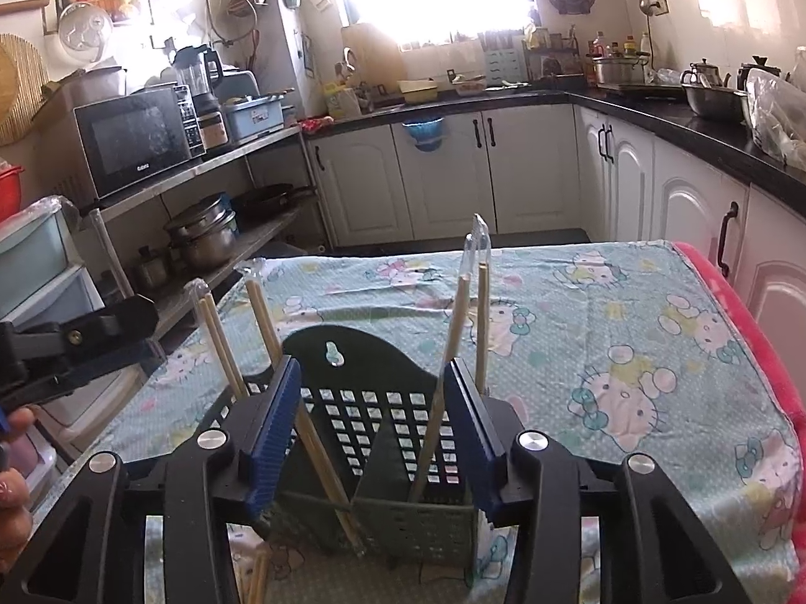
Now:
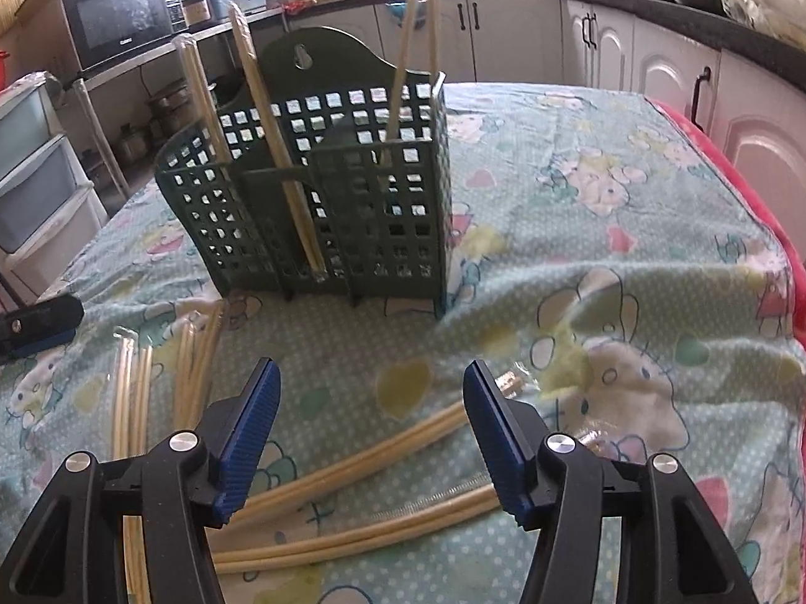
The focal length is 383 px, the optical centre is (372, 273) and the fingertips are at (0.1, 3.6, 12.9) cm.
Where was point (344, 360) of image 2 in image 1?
out of view
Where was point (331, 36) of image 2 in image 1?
[363, 338]
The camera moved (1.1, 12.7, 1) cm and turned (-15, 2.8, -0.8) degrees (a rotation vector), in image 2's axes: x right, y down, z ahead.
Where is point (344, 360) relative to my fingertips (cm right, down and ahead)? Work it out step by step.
Match in image 1: out of view, so can't triangulate
Depth ≈ 21.3 cm
Right of the camera = (x - centre x) * depth / focal length = (344 - 372) * 21.3 / 383 = -1.6 cm
Down from the camera = (y - centre y) * depth / focal length = (360 - 273) * 21.3 / 383 = 4.8 cm
From the fingertips = (right, down, depth) - fingertips = (-1.6, 4.8, 21.3) - (0.1, 3.6, 12.9) = (-1.7, 1.2, 8.4) cm
If I closed now, would that point be between the fingertips? no
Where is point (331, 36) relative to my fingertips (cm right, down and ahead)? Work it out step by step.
Match in image 1: (363, 338)
Lens distortion: too large to triangulate
Depth ≈ 20.2 cm
Right of the camera ≈ -2.5 cm
Down from the camera ≈ -14.6 cm
From the fingertips = (right, down, depth) - fingertips = (-2.5, -14.6, 20.2) - (0.1, 3.6, 12.9) = (-2.6, -18.2, 7.3) cm
If I closed now, would that point be between the fingertips? no
